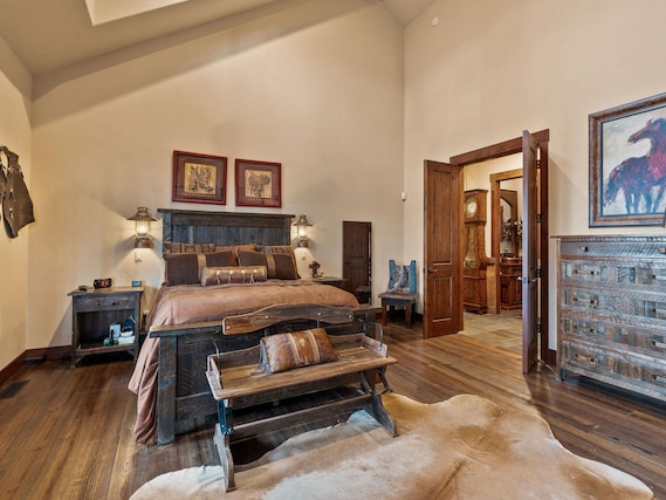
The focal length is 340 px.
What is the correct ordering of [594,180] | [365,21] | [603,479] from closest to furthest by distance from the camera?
[603,479] < [594,180] < [365,21]

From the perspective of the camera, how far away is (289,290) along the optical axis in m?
2.92

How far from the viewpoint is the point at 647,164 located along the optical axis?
2.89m

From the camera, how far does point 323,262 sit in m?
5.37

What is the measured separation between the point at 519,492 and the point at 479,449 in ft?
1.24

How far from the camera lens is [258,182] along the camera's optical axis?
195 inches

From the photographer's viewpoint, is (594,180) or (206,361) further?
(594,180)

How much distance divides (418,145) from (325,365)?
4.58 m

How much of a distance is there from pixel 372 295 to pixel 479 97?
3382 mm

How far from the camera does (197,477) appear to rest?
1858 mm

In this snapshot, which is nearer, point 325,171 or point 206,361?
point 206,361

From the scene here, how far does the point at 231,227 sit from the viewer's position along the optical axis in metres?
4.68

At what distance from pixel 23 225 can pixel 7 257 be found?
0.42 meters

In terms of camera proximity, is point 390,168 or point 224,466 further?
point 390,168

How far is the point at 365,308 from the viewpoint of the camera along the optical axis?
2929mm

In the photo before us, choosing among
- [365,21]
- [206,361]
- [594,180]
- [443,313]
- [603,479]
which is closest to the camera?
[603,479]

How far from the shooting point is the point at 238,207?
483cm

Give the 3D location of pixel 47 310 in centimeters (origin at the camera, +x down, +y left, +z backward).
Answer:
(68, 319, -393)

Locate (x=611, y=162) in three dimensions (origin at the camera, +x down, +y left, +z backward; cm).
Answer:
(-83, -264, -313)

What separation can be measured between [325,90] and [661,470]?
18.4ft

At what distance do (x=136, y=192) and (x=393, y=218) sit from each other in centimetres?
388

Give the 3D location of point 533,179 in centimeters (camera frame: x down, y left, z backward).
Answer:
(-75, -215, -358)

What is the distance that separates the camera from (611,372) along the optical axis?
2721 millimetres
